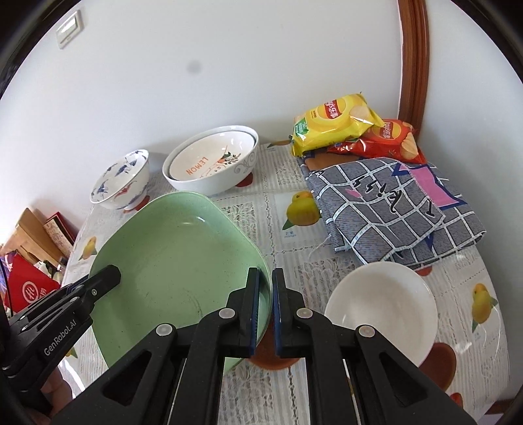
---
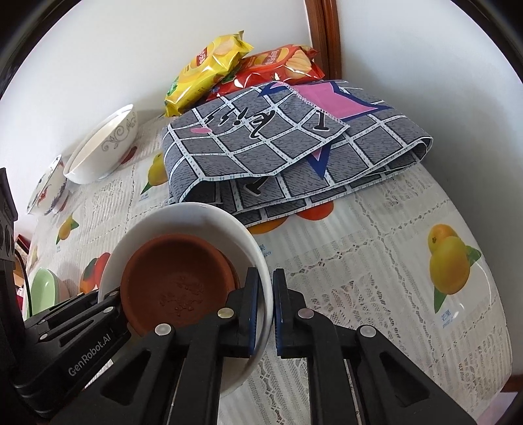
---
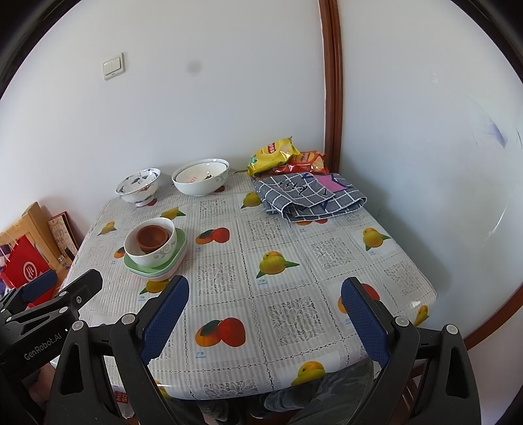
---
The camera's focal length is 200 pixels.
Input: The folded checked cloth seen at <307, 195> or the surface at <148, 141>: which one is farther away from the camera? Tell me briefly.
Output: The surface at <148, 141> is further.
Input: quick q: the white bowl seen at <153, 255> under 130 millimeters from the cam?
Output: no
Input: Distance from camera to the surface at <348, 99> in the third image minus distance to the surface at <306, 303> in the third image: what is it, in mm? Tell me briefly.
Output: 283 millimeters.
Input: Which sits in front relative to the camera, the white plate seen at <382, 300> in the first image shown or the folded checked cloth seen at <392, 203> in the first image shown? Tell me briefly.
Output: It's the white plate.
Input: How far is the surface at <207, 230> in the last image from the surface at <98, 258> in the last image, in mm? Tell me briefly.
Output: Around 337 millimeters.
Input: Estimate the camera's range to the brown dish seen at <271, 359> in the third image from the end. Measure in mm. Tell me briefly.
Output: Somewhere near 170 millimeters.
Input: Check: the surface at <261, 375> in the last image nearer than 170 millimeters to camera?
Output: no
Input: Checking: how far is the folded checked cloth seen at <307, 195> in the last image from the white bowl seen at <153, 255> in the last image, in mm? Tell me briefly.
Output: They're about 401 millimeters apart.
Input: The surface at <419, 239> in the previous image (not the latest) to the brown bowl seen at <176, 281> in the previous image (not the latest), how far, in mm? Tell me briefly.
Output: Approximately 192 millimeters.
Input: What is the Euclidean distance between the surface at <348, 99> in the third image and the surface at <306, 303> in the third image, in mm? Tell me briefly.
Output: Looks like 704 millimeters.
